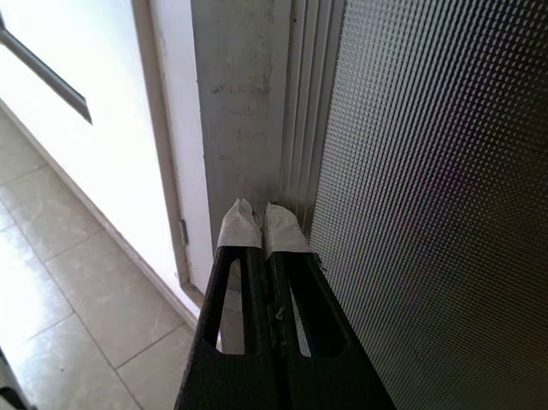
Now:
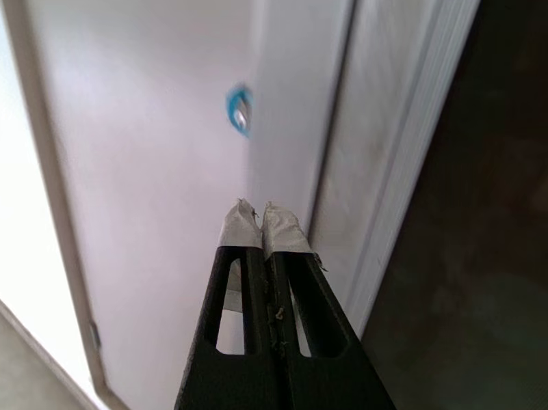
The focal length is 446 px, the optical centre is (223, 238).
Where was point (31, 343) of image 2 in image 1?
[121, 243]
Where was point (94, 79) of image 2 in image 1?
out of view
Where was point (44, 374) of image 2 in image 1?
[133, 272]
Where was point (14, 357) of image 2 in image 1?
[107, 255]
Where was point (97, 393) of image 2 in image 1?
[182, 287]
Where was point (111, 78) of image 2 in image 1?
out of view
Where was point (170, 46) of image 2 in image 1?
out of view
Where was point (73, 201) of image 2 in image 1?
[170, 98]
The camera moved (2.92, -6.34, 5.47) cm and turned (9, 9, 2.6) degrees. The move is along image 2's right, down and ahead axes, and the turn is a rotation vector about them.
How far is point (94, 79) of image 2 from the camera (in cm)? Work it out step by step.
Same point in image 1: out of view, so can't triangulate
Estimated depth ≈ 63.3 cm
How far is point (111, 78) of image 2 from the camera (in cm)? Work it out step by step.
Same point in image 1: out of view, so can't triangulate
Estimated depth ≈ 60.4 cm
